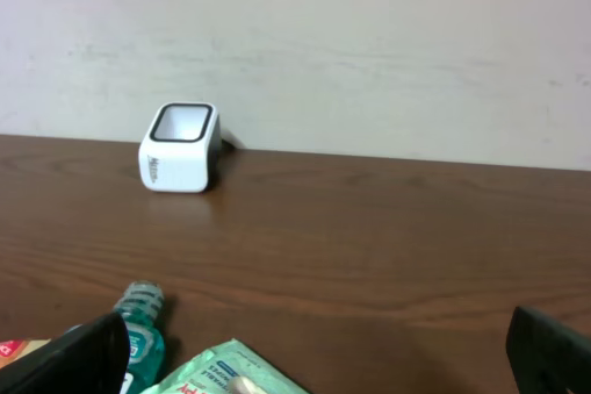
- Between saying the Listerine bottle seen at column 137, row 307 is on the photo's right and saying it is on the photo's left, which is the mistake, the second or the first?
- The first
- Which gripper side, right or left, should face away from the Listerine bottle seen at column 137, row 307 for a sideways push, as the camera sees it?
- Right
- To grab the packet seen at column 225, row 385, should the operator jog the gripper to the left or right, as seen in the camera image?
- Left
